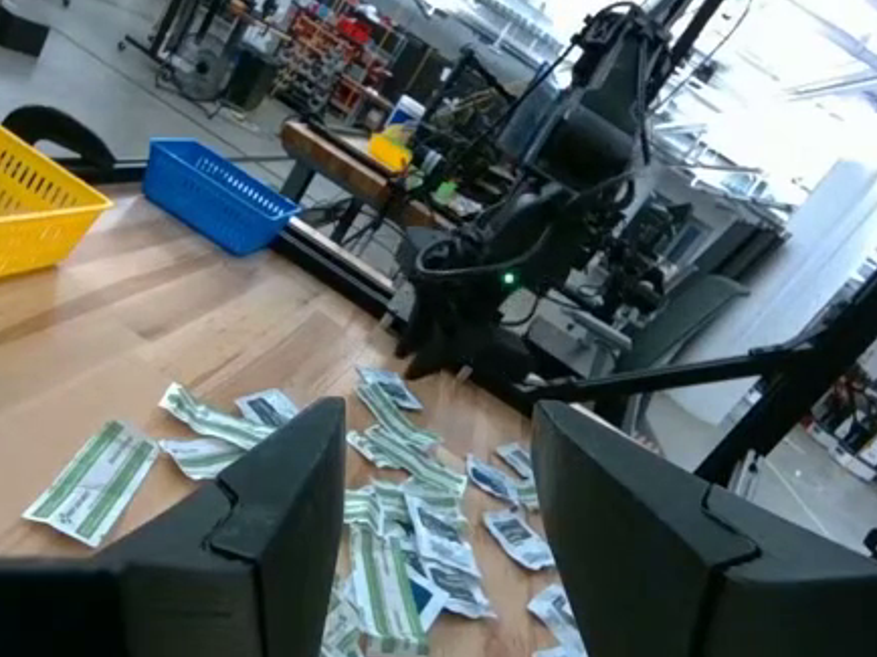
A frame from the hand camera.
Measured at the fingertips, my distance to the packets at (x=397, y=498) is 351 millimeters.
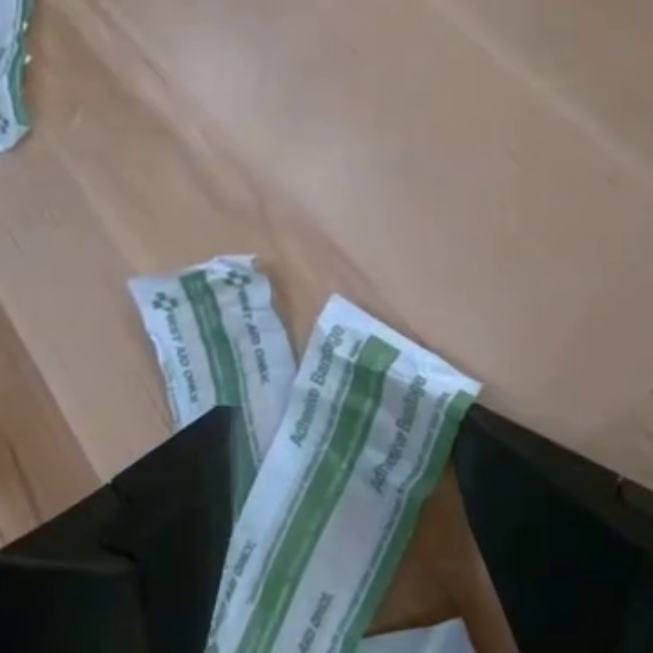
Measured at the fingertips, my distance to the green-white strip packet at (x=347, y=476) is 14 millimeters.
